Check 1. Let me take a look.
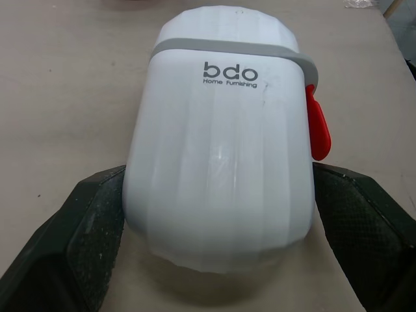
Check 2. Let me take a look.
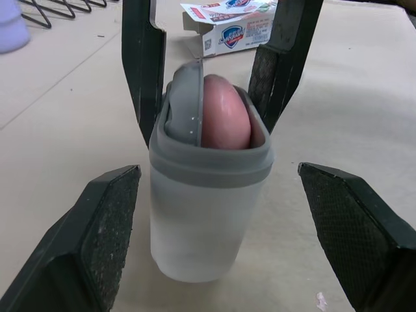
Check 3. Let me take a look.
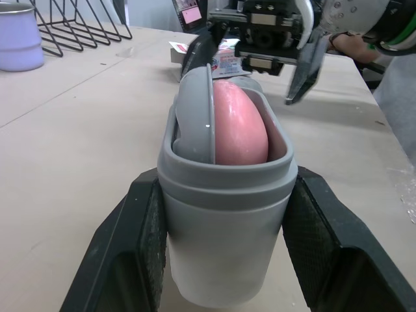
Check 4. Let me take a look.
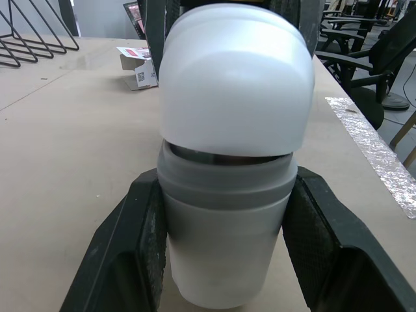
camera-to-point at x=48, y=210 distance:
15.4 cm.
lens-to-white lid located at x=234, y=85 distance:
5.7 cm.
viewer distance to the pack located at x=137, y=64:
30.1 cm.
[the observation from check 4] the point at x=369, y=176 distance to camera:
18.9 cm.
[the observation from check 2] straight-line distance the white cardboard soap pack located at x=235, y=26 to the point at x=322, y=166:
23.0 cm.
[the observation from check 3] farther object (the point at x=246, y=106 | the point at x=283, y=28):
The point at x=283, y=28.
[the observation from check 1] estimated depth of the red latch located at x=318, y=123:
9.8 cm.
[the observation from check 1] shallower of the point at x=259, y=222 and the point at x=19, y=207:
The point at x=259, y=222.
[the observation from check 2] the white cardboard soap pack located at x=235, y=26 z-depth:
27.0 cm.
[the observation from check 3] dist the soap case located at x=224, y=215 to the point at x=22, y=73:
40.4 cm.
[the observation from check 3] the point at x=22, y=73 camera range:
34.7 cm.
